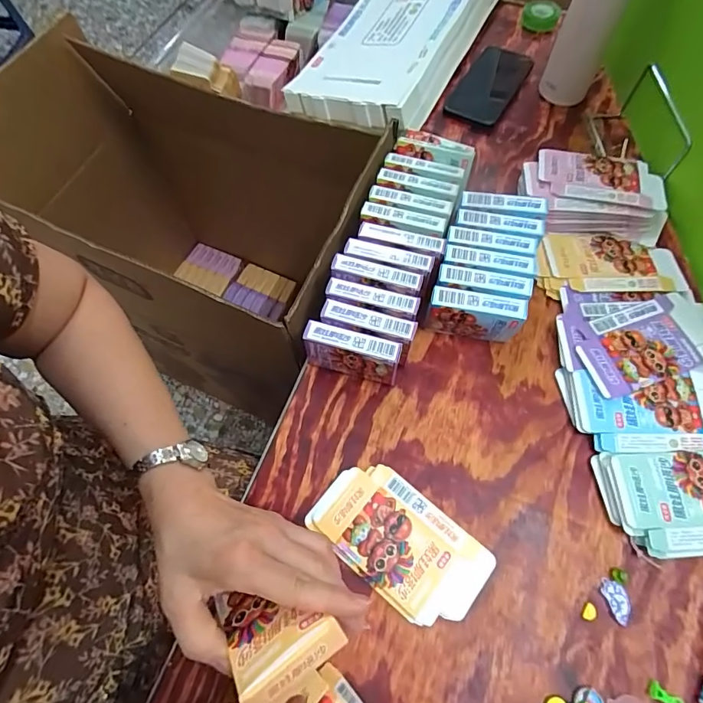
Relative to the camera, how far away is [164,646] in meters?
0.413

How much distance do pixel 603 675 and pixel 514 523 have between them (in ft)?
0.426

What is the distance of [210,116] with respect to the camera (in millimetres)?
681

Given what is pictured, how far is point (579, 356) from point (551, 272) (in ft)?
0.353

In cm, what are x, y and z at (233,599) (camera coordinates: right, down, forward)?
(-8.2, 17.3, 30.9)

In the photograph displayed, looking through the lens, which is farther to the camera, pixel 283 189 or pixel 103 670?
pixel 283 189

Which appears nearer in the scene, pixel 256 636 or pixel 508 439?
pixel 256 636

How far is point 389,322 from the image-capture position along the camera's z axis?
1.397 feet

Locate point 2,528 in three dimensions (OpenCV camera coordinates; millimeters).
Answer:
(-171, 87, 216)

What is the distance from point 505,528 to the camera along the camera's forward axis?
0.409 metres

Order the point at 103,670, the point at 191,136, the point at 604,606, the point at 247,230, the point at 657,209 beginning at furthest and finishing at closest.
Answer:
the point at 247,230, the point at 191,136, the point at 657,209, the point at 604,606, the point at 103,670

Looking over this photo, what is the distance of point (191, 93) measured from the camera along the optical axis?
643 mm

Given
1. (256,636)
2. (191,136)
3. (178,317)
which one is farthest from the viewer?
(191,136)

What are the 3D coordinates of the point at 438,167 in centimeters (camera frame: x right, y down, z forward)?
(9.9, -21.0, 50.5)

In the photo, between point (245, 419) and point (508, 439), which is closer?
point (508, 439)

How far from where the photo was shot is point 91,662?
0.331 m

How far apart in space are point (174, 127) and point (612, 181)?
737 millimetres

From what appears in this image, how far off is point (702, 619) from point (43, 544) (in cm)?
51.1

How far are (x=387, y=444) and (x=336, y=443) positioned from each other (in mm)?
51

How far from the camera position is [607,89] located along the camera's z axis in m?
0.633

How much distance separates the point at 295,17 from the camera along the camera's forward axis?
842mm

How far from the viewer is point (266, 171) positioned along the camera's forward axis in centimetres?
84.0

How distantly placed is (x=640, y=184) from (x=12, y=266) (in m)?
0.644
